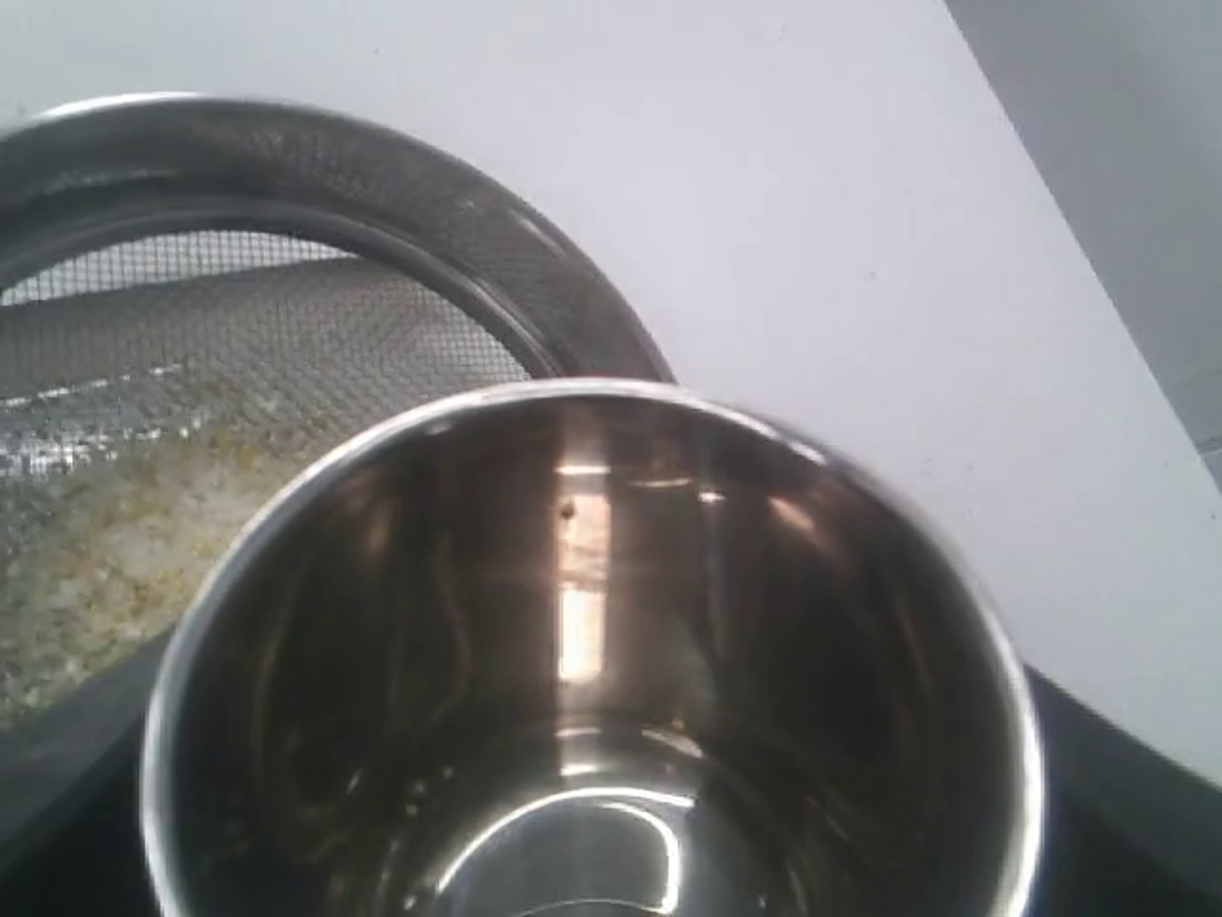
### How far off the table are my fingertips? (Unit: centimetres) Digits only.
15.0

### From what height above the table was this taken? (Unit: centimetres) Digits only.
25.9

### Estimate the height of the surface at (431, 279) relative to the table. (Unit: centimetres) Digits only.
2.1

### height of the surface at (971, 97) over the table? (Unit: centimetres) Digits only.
0.0

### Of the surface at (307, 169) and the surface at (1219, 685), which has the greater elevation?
surface at (307, 169)

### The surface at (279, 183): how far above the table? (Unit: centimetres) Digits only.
4.1

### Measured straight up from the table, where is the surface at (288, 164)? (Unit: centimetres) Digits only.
5.0

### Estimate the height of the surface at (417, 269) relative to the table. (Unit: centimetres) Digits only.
2.2

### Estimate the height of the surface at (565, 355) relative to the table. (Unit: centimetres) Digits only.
3.0

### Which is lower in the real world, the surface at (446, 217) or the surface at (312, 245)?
surface at (312, 245)

